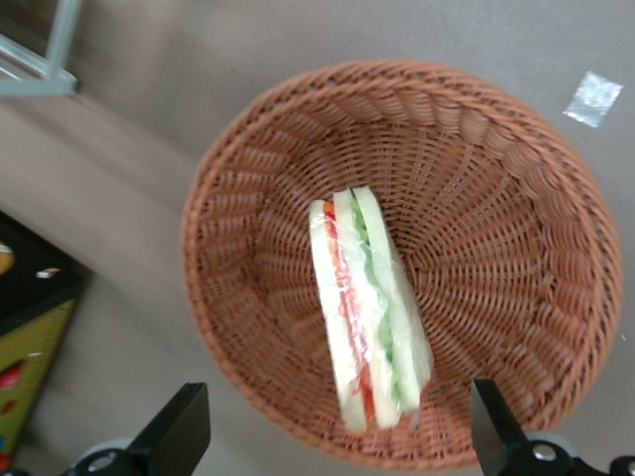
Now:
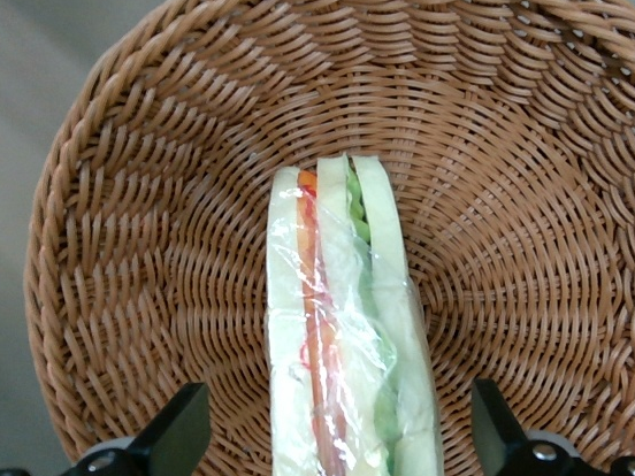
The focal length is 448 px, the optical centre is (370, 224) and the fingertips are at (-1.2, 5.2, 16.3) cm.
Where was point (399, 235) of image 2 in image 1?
[386, 235]
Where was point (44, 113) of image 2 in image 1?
[157, 180]
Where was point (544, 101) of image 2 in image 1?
[466, 132]
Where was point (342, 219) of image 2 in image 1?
[351, 230]
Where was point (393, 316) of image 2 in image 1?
[385, 283]
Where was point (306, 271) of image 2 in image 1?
[336, 265]
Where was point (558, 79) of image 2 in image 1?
[468, 122]
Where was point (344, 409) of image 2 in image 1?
[363, 333]
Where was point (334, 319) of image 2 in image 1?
[353, 289]
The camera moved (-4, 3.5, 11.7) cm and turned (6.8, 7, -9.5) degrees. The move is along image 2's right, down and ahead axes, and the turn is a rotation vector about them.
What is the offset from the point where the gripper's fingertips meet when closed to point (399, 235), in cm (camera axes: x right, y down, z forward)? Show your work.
In image 1: (386, 235)
Lens distortion: small
Corrected for the turn = (386, 235) rotated by (-6.8, -7, 9.5) degrees = (325, 287)
Shift in x = 325 − 399 = -74 px
Pixels from centre = 325 − 370 = -45 px
Depth = (focal length × move right − pixels from centre × move ahead) ÷ shift = (448 × (-4) − (-45) × 11.7) ÷ (-74) = (-1792 − (-526.5)) ÷ (-74) = -1265.5 ÷ (-74) = 17.1 cm
Right of the camera = (x − centre x) × depth ÷ focal length = (399 − 370) × 17.1 ÷ 448 = 1.1 cm
Down from the camera = (y − centre y) × depth ÷ focal length = (235 − 224) × 17.1 ÷ 448 = 0.4 cm
Offset = (right, down, depth) − fingertips = (1.1, 0.4, 17.1) − (-1.2, 5.2, 16.3) = (2.3, -4.8, 0.8) cm
Would closing now pinch that exact spot? no
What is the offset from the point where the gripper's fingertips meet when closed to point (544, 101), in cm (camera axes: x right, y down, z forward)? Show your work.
In image 1: (466, 132)
Lens distortion: small
Corrected for the turn = (466, 132) rotated by (-6.8, -7, 9.5) degrees = (418, 199)
Shift in x = 418 − 544 = -126 px
Pixels from centre = 418 − 370 = 48 px
Depth = (focal length × move right − pixels from centre × move ahead) ÷ shift = (448 × (-4) − 48 × 11.7) ÷ (-126) = (-1792 − 561.6) ÷ (-126) = -2353.6 ÷ (-126) = 18.7 cm
Right of the camera = (x − centre x) × depth ÷ focal length = (544 − 370) × 18.7 ÷ 448 = 7.3 cm
Down from the camera = (y − centre y) × depth ÷ focal length = (101 − 224) × 18.7 ÷ 448 = -5.1 cm
Offset = (right, down, depth) − fingertips = (7.3, -5.1, 18.7) − (-1.2, 5.2, 16.3) = (8.5, -10.3, 2.4) cm
Would closing now pinch that exact spot? no
